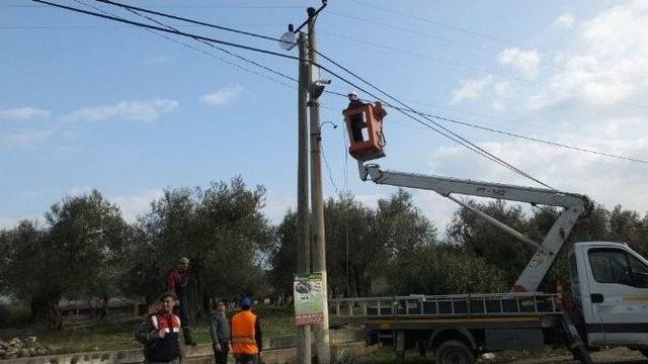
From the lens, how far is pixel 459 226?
40.2 metres

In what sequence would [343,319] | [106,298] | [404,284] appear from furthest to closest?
[106,298] > [404,284] > [343,319]

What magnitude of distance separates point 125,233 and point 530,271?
30.4m

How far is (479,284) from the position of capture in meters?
21.8

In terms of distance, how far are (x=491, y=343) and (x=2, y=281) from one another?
126 ft

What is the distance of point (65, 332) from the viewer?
2811 centimetres

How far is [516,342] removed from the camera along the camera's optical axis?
36.6 feet

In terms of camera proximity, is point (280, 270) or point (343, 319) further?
point (280, 270)

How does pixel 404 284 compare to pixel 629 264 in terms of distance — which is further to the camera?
pixel 404 284

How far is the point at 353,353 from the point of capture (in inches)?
559

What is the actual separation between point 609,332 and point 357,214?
29042 mm

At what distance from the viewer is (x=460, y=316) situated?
38.0ft

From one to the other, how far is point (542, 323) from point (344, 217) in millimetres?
27843

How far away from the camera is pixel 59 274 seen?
35.1m

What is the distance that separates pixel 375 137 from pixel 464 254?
1720cm

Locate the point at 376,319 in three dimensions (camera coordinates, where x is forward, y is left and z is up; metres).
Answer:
(12.20, -1.08, -2.83)

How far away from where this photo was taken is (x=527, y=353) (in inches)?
601

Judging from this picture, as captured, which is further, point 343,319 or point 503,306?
point 343,319

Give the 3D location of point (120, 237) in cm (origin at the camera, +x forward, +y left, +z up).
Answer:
(3772, 1294, -352)

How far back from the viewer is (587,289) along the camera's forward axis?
10.8 metres

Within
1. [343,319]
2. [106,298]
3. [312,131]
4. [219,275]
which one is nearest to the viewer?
[312,131]

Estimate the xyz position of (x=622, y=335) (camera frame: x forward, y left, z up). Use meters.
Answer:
(10.54, -5.31, -2.73)

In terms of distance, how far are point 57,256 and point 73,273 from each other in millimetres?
1429
